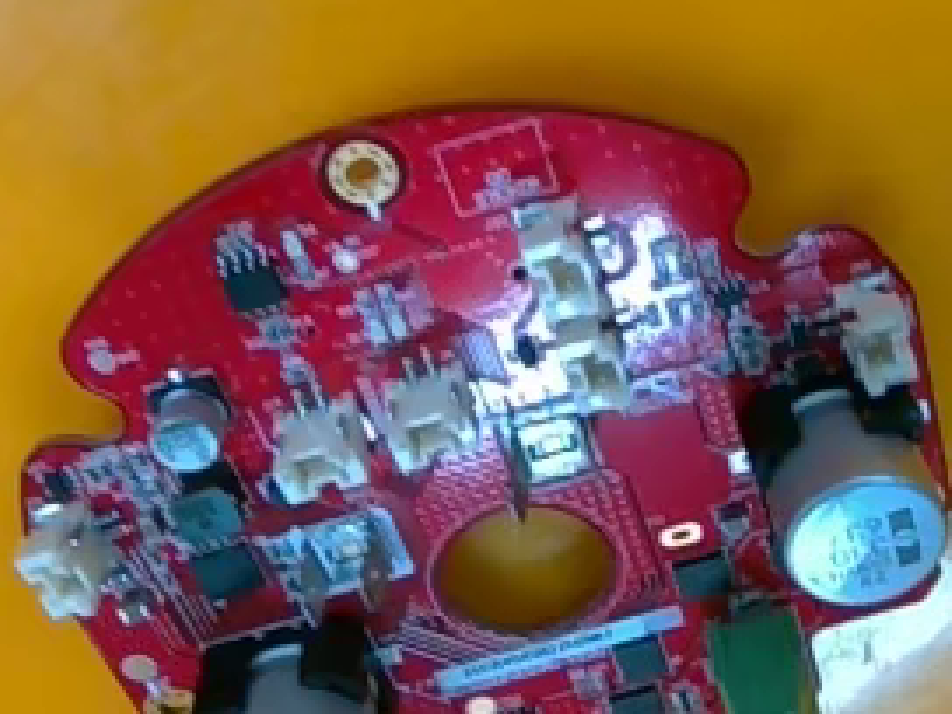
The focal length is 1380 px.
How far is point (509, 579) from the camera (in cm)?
14.4
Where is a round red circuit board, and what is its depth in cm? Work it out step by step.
Location: (498, 505)
Edges: (20, 504), (938, 434)
Size in the image = √((938 − 20)² + (504 − 434)²) = 921 px
True size ≈ 9.3 cm
Distance = focal length × true size ÷ size in the image = 1380 × 9.3 ÷ 921 = 13.9 cm
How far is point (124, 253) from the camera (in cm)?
13.1
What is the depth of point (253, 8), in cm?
13.1
